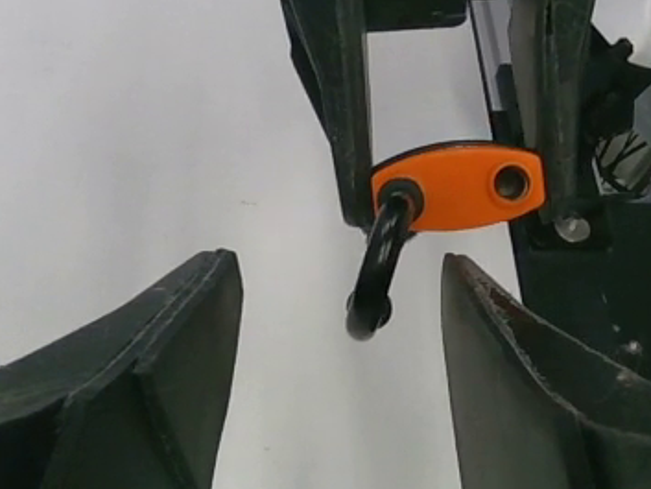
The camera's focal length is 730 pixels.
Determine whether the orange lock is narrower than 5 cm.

yes

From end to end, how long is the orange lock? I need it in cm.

4.1 cm

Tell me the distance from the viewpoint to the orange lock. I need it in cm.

17.7 cm

